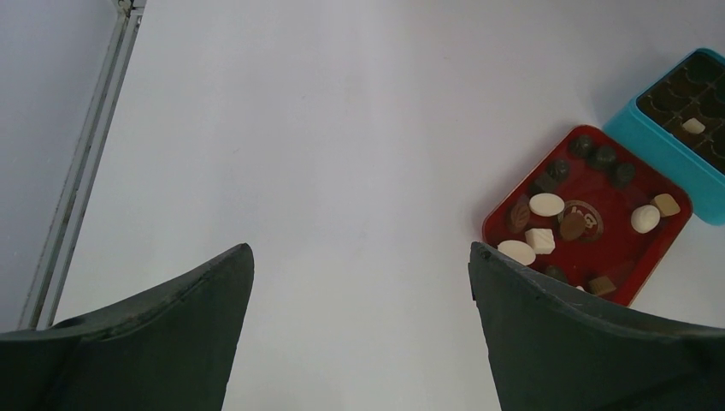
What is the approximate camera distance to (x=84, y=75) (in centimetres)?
50.0

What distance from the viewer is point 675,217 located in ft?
1.419

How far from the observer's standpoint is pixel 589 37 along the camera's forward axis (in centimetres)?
57.1

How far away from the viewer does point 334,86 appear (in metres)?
0.496

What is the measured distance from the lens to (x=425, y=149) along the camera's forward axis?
464 mm

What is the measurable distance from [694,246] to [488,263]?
46.8cm

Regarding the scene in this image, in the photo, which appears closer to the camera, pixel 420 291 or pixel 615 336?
pixel 615 336

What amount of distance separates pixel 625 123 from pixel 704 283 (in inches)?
8.09

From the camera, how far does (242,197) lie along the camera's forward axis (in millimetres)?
422

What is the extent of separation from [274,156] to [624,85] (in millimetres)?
513

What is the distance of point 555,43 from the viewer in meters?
0.560

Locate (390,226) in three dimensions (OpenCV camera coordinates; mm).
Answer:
(29, 22, 419)

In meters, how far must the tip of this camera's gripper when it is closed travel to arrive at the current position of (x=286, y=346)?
0.254

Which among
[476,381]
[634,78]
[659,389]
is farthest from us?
[634,78]

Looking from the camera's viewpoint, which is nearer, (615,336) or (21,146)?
(615,336)

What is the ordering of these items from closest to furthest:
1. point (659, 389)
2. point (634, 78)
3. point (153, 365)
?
point (659, 389)
point (153, 365)
point (634, 78)

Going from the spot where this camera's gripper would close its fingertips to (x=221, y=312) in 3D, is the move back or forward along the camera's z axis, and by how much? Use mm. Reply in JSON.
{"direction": "back", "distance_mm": 35}

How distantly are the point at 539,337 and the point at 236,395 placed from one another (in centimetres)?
33.1

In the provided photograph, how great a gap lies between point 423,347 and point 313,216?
18.2 centimetres

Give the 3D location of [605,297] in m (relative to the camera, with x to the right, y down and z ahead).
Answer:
(0.263, 0.098, 0.397)

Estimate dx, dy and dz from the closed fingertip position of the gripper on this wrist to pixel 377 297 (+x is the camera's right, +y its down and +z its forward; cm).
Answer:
(1.5, 7.7, 23.6)

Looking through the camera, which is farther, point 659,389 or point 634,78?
point 634,78

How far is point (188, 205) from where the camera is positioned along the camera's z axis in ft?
1.360

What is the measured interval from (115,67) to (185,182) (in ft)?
0.816

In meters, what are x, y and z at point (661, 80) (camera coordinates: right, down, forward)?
(0.385, -0.164, 0.471)

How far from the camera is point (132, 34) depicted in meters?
0.541

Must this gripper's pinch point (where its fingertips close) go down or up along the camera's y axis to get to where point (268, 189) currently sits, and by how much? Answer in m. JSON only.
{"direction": "up", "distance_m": 0.039}
